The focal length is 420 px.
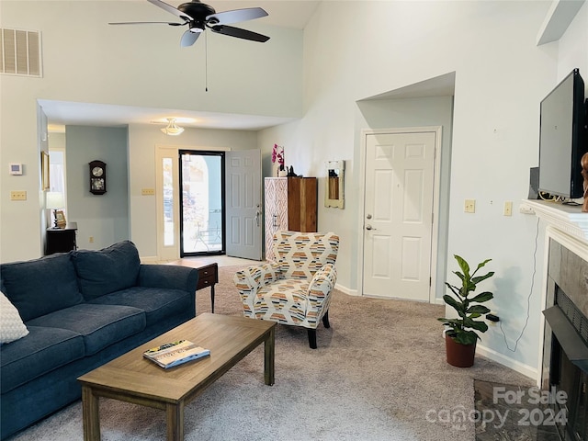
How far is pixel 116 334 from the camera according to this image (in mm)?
2764

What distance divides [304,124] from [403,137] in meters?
1.82

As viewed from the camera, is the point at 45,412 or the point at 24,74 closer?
the point at 45,412

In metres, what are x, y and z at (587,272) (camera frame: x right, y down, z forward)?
(1.30, 0.23, 1.84)

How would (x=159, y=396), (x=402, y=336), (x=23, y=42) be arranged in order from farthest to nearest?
(x=23, y=42) > (x=402, y=336) > (x=159, y=396)

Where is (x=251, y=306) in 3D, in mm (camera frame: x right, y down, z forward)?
(-365, 734, 3559)

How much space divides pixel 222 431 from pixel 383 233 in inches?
128

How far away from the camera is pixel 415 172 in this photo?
190 inches

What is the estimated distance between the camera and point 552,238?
2484 mm

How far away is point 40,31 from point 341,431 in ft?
17.1

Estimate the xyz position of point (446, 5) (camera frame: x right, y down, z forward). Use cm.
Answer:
(132, -186, 361)

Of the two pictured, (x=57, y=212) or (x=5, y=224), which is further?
(x=57, y=212)

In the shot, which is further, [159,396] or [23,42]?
[23,42]

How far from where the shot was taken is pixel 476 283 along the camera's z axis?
10.2 feet

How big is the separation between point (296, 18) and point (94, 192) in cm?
439

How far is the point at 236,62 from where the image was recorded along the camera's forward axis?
230 inches

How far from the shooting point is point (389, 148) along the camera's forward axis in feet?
16.1

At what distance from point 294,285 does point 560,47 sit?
8.76 feet

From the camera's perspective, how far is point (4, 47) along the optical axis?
462cm

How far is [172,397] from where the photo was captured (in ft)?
6.00

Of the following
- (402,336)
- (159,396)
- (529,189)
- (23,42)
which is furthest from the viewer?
(23,42)

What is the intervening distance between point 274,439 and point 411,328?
7.01 feet

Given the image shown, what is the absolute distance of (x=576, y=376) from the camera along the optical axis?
6.39 ft
